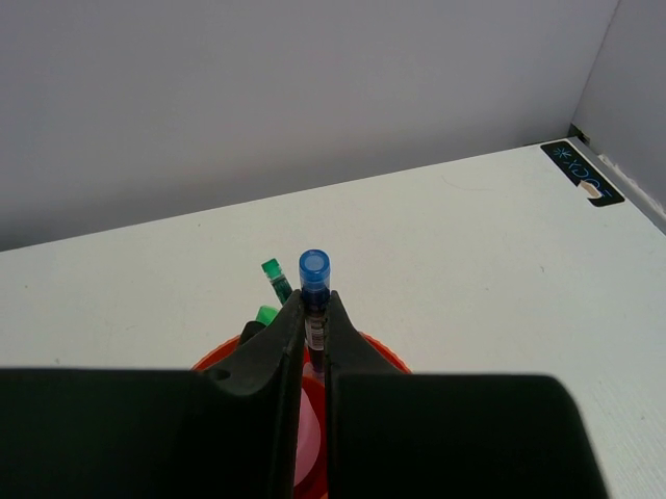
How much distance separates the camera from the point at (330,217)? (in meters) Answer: 0.434m
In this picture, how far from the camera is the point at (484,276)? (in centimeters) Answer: 37.0cm
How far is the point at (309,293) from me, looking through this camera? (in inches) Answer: 5.1in
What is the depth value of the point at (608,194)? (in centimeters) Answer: 42.2cm
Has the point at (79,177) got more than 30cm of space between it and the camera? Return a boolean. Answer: True
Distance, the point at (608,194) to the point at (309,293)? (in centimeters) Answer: 42.2cm
